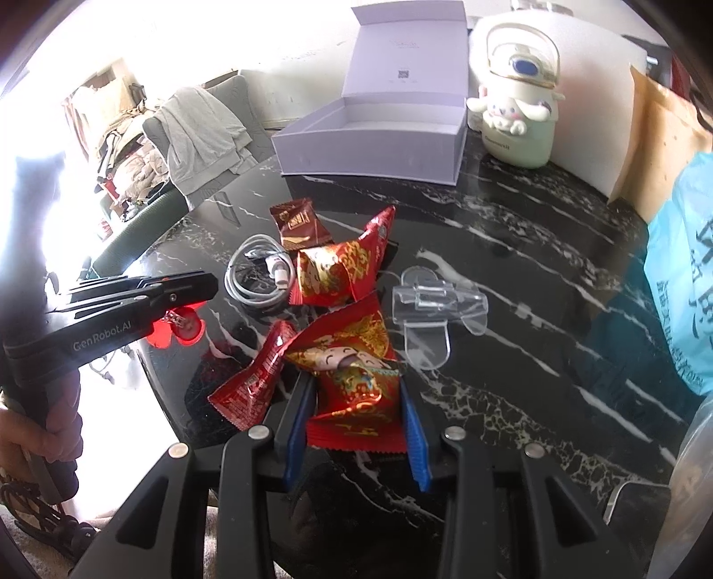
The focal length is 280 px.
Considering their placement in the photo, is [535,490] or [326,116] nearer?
[535,490]

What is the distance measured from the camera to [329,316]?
123mm

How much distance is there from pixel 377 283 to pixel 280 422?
0.426ft

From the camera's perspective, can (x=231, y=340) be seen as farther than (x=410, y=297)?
Yes

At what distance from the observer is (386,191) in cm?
26.3

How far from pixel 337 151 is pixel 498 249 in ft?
0.668

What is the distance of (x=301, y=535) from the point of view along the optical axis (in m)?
0.105

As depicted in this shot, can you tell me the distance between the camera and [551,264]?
177 millimetres

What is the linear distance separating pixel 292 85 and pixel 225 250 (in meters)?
0.919

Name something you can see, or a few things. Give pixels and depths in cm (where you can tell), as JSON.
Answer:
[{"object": "brown sachet", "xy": [298, 222], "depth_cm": 23.2}, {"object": "blue plastic bag", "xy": [682, 285]}, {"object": "coiled white cable", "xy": [258, 276]}, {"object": "cream cartoon-dog kettle", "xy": [517, 102], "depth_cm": 18.9}, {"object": "smaller red packet", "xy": [254, 383], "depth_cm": 14.8}, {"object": "red snack packet", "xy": [356, 392], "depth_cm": 10.4}]

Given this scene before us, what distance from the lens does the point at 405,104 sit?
36.8 centimetres

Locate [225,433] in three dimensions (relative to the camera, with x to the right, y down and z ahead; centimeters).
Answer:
(-8.0, 7.8, 14.4)

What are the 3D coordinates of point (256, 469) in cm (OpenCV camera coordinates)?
(-2.6, 4.3, 6.1)

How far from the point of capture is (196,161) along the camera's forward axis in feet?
2.387

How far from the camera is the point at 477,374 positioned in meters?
0.142

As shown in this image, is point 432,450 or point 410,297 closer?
point 432,450

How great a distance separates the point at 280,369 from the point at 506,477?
0.127 meters

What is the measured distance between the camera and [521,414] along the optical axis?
12.3cm
